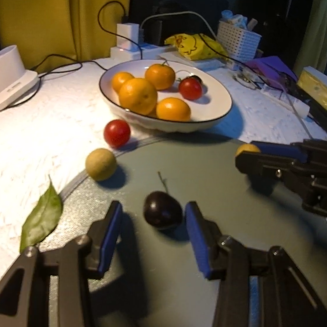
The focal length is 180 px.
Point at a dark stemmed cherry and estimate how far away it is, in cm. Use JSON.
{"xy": [162, 213], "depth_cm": 10.8}
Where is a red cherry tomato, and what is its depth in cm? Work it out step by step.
Pixel: (117, 133)
Endpoints: (107, 144), (128, 123)
Span in pixels = √((128 − 107)² + (144 − 123)²) = 30 px
Actual span ≈ 2.7 cm
Depth = focal length × actual span ÷ span in pixels = 180 × 2.7 ÷ 30 = 16.2 cm
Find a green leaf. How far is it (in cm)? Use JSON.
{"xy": [42, 219], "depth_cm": 11.5}
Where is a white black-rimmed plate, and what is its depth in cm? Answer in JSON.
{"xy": [224, 101], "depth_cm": 22.2}
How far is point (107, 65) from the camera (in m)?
0.314
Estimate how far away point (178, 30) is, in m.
0.337
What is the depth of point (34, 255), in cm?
6.0
